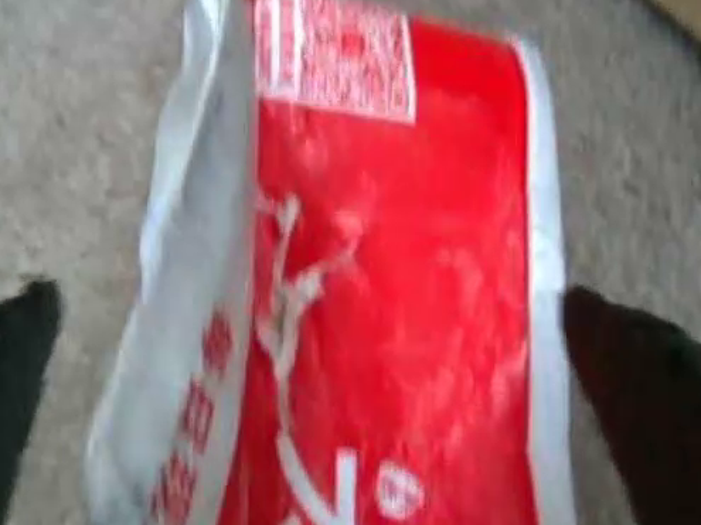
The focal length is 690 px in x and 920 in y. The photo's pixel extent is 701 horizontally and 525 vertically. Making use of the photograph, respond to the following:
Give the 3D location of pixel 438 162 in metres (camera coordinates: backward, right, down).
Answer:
(-0.164, 0.019, -0.017)

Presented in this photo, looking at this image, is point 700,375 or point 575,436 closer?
point 700,375

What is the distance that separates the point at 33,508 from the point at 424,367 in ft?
0.325

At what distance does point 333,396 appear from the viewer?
0.470 ft

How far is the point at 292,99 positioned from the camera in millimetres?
161

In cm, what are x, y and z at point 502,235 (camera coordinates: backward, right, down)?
(-16.1, 3.3, -0.4)

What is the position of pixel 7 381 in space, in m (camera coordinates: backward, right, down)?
(-0.100, -0.053, 0.014)

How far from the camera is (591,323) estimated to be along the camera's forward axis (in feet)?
0.426

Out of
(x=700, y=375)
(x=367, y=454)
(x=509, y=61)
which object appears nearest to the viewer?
(x=700, y=375)

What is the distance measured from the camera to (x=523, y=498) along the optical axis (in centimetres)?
14.3

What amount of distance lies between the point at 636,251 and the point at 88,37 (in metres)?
0.161

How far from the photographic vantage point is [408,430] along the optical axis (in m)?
0.144

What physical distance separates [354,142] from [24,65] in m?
0.116

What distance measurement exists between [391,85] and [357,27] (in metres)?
0.014

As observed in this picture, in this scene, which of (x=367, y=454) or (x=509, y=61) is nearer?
(x=367, y=454)

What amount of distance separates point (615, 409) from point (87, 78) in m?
0.162

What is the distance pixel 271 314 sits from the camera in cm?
14.4

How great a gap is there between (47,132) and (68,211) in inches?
0.93

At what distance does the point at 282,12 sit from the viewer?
0.547ft

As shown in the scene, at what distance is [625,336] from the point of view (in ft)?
0.393

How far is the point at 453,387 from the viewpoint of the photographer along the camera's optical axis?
0.148m

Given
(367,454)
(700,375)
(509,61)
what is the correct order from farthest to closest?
(509,61), (367,454), (700,375)
